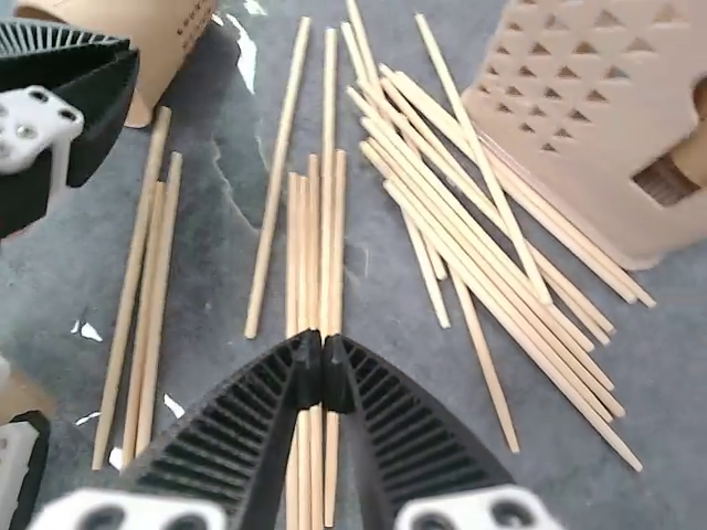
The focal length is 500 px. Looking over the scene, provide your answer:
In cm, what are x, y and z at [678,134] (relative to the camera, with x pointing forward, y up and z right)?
(18.9, 4.7, 12.5)

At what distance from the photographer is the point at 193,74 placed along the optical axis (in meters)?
0.30

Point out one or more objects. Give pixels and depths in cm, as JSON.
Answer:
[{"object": "basket", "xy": [597, 123], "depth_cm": 21.7}]

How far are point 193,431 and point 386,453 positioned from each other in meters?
0.04

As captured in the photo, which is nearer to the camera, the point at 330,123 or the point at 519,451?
the point at 519,451

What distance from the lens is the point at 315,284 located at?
10.36 inches

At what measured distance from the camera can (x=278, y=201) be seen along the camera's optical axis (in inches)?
10.97

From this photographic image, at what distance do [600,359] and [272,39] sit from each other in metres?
0.26

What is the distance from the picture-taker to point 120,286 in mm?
265

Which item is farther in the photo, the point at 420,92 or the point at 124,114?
the point at 420,92

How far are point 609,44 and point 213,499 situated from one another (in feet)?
0.65

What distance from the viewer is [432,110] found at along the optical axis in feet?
0.96

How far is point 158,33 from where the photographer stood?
24.3 cm

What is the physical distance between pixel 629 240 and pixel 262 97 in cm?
21.6

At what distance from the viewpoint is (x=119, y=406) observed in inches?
9.83

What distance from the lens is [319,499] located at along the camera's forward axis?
0.777ft

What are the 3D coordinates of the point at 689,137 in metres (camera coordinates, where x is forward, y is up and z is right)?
(0.190, 0.046, 0.130)

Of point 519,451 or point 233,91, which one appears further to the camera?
point 233,91
